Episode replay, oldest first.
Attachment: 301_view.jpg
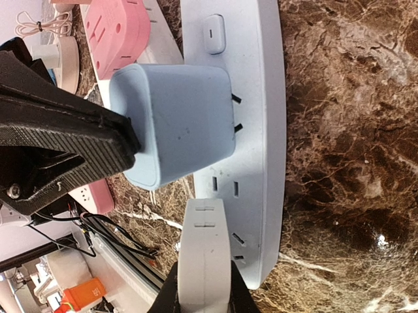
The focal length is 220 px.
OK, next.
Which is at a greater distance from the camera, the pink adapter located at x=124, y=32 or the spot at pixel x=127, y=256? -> The spot at pixel x=127, y=256.
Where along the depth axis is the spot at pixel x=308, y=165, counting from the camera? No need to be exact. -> 4 inches.
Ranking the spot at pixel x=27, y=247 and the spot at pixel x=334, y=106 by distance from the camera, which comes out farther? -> The spot at pixel x=27, y=247.
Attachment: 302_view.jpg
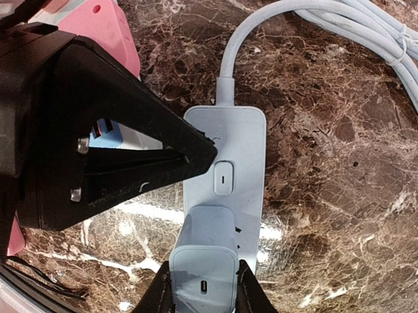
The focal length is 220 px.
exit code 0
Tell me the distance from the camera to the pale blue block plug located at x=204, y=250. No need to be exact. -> 3 inches.
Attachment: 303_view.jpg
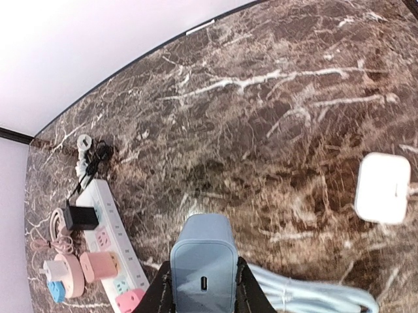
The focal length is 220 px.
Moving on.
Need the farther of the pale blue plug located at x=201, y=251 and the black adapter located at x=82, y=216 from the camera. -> The black adapter.
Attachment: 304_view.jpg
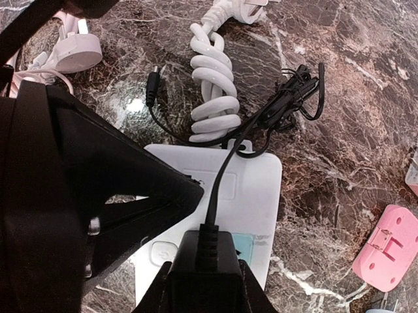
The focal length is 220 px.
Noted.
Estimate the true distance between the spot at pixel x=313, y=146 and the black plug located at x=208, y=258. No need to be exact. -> 4 inches.
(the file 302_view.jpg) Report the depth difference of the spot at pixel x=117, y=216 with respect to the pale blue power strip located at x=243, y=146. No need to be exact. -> 2 inches.
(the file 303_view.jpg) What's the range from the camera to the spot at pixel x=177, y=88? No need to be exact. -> 13 inches.
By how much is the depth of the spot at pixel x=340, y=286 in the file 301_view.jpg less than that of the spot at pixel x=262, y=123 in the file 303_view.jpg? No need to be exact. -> 6 inches.
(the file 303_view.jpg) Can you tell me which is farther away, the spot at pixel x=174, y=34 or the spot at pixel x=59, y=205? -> The spot at pixel x=59, y=205.
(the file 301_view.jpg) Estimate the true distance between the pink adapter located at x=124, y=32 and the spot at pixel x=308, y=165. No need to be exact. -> 5 inches.
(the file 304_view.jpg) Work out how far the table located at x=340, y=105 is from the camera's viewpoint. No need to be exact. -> 6 inches.
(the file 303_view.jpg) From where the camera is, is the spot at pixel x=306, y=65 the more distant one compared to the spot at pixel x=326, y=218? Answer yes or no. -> Yes.
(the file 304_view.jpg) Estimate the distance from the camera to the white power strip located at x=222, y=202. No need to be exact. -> 4 inches.
